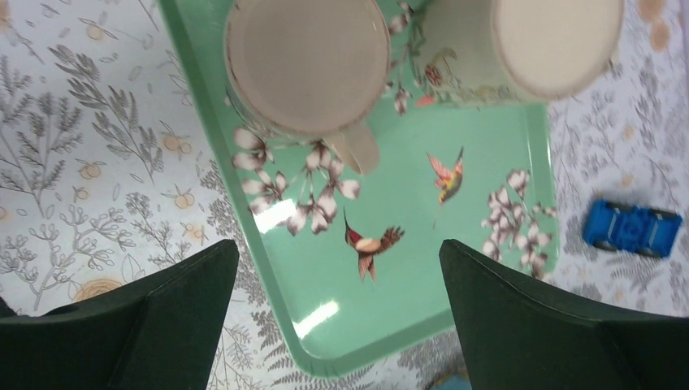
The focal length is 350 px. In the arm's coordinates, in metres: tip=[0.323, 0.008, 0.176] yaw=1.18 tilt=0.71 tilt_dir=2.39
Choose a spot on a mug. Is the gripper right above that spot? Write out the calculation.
Mug: pixel (503, 52)
Where the gripper would land: (287, 181)
Gap right in the picture ≈ 0.115 m
Gap up in the picture ≈ 0.093 m
Picture right, in the arm's axes = (cos(yaw), sin(yaw)) = (cos(1.18), sin(1.18)) = (0.381, 0.925)
Picture up, in the arm's axes = (-sin(yaw), cos(yaw)) = (-0.925, 0.381)
Move = gap right * picture right + gap up * picture up = 0.115 * (0.381, 0.925) + 0.093 * (-0.925, 0.381) = (-0.042, 0.142) m
Goal = tip + move = (0.323, 0.008) + (-0.042, 0.142) = (0.281, 0.150) m
Length of the move = sqrt((-0.042)^2 + 0.142^2) = 0.148 m
Lined up (within 0.02 m)? 0.148 >= 0.02, so no
